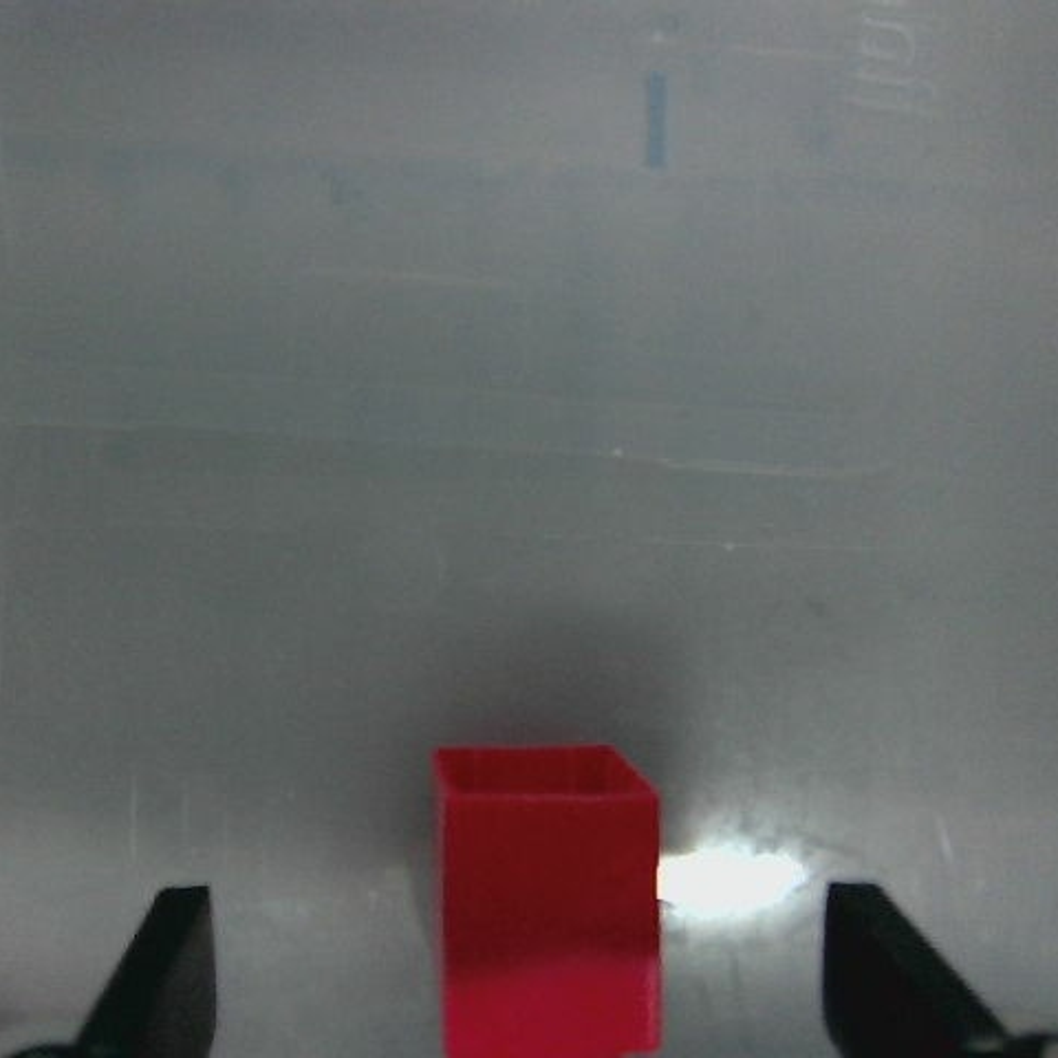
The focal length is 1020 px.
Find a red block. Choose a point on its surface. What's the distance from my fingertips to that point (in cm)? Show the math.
Where the fingertips would meet: pixel (523, 899), depth ≈ 16.0 cm
Red block: pixel (549, 827), depth ≈ 14.4 cm
Ahead = object depth − fingertip depth = 14.4 − 16.0 = -1.6 cm
Right of the fingertips ≈ 0.3 cm
Down from the fingertips ≈ -1.6 cm
Distance = √(ahead² + right² + down²) = √((-1.6)² + 0.3² + (-1.6)²) = 2.3 cm
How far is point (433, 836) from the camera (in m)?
0.18
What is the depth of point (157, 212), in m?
0.18
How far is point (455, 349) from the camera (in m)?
0.18
